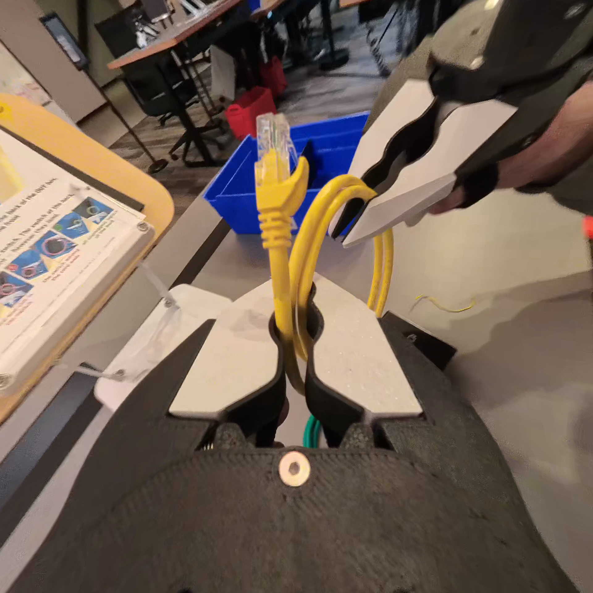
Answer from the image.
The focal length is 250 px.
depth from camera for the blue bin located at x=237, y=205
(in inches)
That's 17.5 in.

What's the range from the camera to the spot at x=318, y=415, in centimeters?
Depth: 7.3 cm.

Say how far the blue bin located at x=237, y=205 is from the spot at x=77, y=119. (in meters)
About 5.837 m.

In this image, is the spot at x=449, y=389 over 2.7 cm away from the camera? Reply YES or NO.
YES.

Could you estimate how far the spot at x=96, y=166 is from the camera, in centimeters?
It's about 30.9 cm away.

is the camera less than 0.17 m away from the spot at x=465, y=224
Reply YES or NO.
NO.

